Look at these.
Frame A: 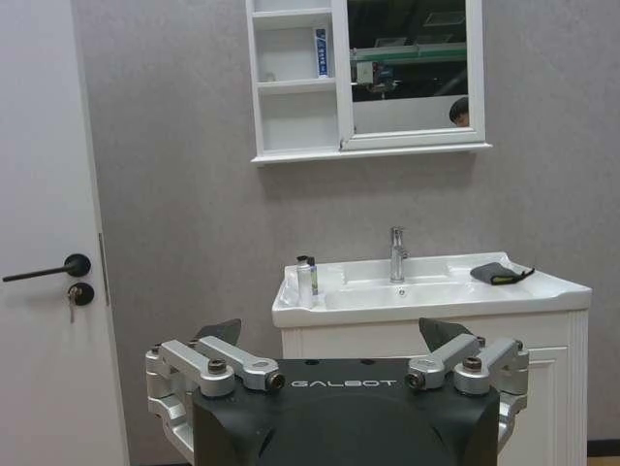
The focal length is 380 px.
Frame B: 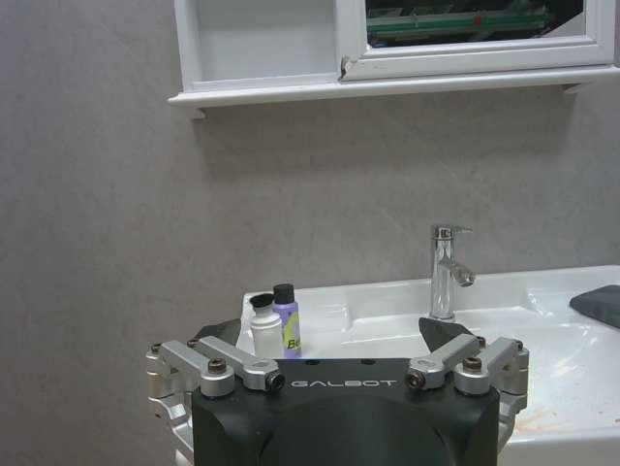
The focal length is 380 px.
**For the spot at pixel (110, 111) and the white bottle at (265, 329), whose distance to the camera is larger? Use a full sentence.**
As for the spot at pixel (110, 111) and the white bottle at (265, 329), the farther away is the spot at pixel (110, 111).

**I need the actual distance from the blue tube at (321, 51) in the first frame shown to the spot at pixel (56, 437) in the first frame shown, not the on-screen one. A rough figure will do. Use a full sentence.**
The spot at pixel (56, 437) in the first frame shown lies at a distance from the blue tube at (321, 51) in the first frame shown of about 130 centimetres.

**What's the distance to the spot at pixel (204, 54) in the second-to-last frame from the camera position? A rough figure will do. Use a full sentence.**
The estimated depth of the spot at pixel (204, 54) in the second-to-last frame from the camera is 130 centimetres.

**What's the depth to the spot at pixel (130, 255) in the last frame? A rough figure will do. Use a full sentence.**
The spot at pixel (130, 255) in the last frame sits 78 centimetres from the camera.

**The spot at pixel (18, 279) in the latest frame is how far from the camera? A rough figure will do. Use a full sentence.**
The depth of the spot at pixel (18, 279) in the latest frame is 78 centimetres.

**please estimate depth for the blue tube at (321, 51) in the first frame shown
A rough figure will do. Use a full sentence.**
The camera sees the blue tube at (321, 51) in the first frame shown at a depth of 126 centimetres.

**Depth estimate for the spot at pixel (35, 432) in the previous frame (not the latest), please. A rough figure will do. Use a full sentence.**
The estimated depth of the spot at pixel (35, 432) in the previous frame (not the latest) from the camera is 84 centimetres.

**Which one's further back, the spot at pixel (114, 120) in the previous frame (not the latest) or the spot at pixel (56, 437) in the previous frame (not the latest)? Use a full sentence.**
Of the spot at pixel (114, 120) in the previous frame (not the latest) and the spot at pixel (56, 437) in the previous frame (not the latest), the one sitting further away is the spot at pixel (114, 120) in the previous frame (not the latest).

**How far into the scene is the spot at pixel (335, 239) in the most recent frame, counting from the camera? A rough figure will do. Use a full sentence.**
The distance from the camera to the spot at pixel (335, 239) in the most recent frame is 79 centimetres.

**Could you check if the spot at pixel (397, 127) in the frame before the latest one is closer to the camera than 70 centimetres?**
no

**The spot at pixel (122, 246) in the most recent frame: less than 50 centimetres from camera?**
no

